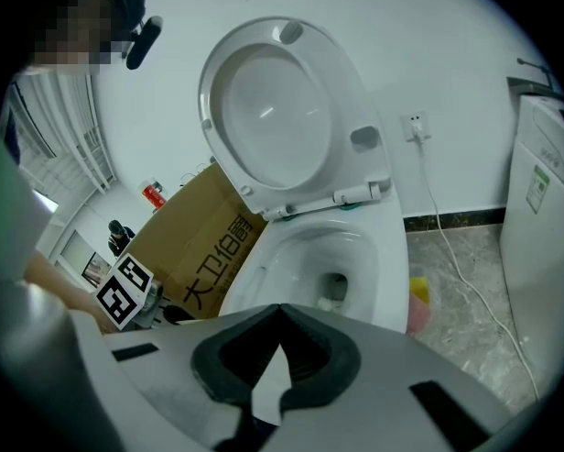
Given the spot at (273, 114) and the spot at (260, 220), return the one farther from the camera. Answer: the spot at (260, 220)
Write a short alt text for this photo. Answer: A fisheye view from a gripper shows a white toilet with its lid raised beside a large cardboard box.
need distance the bowl at pixel (296, 255) to the spot at (273, 114) Answer: 347 mm
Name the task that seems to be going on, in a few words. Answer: Possibly cleaning or tending a toilet
Give the depth of the bowl at pixel (296, 255) relative to the camera. Answer: 395 mm
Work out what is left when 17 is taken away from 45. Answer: 28
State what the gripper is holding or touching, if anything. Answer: The gripper doesn't clearly appear to be holding anything, though a small white pointed shape is visible at its dark centre.
How far would I have to move to get from the spot at (326, 303) to the spot at (178, 144) in a straight line? Answer: 1105 mm
